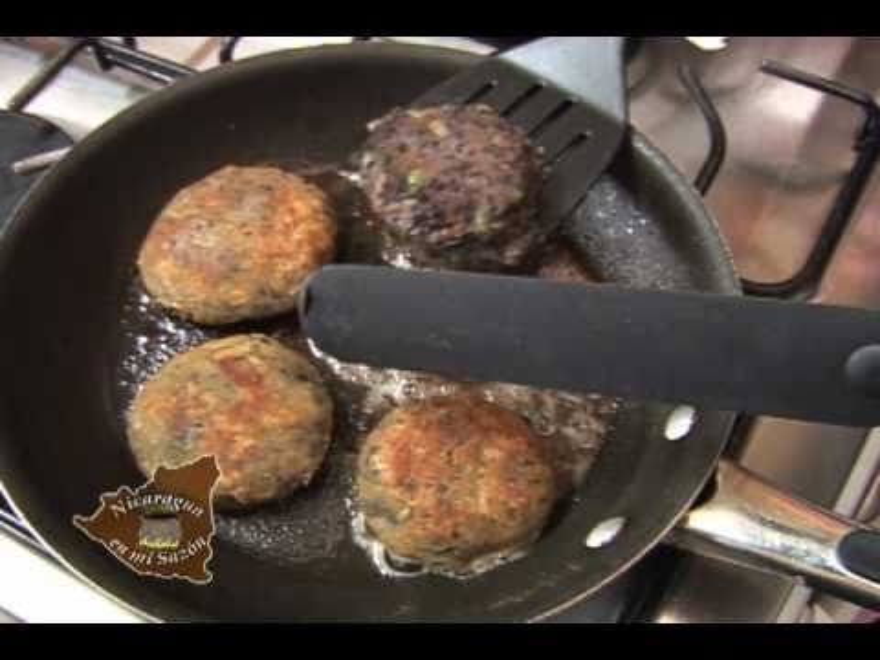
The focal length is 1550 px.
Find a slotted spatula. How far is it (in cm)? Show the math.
Location: (554, 107)
Endpoints: (483, 63), (618, 147)
Apparent size = sqrt((618 - 483)^2 + (147 - 63)^2) = 159 px
Real size: about 6.6 cm
Depth = focal length * real size / apparent size = 1550 * 6.6 / 159 = 64.3 cm
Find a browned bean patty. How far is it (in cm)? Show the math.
Location: (235, 417)
Endpoints: (131, 411), (332, 424)
Apparent size = sqrt((332 - 131)^2 + (424 - 411)^2) = 201 px
Real size: about 7.6 cm
Depth = focal length * real size / apparent size = 1550 * 7.6 / 201 = 58.6 cm
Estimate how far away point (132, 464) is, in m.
0.604
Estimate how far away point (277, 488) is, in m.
0.584
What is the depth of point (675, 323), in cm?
49.9
